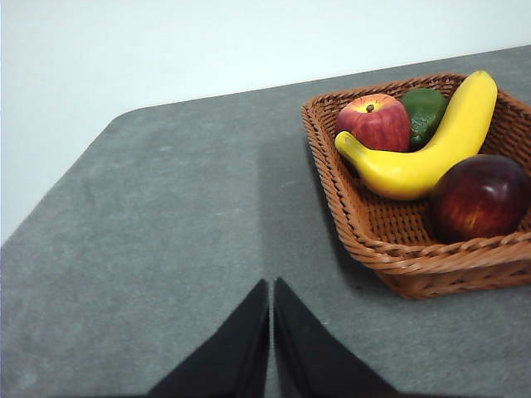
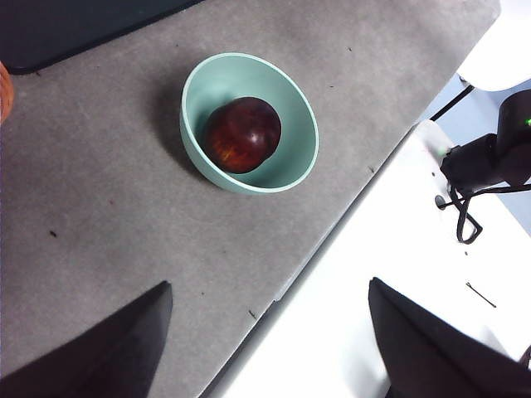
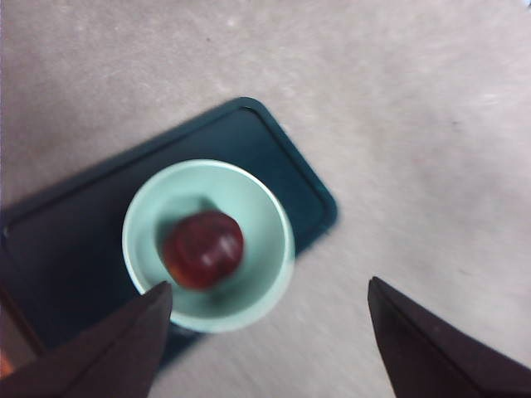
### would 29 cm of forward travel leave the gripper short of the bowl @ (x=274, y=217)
nope

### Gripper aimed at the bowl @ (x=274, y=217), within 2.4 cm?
nope

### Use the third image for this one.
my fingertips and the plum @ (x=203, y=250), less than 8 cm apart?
nope

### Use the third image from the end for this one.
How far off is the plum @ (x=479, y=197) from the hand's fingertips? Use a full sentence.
The distance from the fingertips to the plum @ (x=479, y=197) is 18.0 cm.

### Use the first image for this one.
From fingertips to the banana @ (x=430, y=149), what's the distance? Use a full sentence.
The gap from the gripper tips to the banana @ (x=430, y=149) is around 24.3 cm.

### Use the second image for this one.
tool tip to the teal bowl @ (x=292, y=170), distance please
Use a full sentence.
The separation between the fingertips and the teal bowl @ (x=292, y=170) measures 20.6 cm.

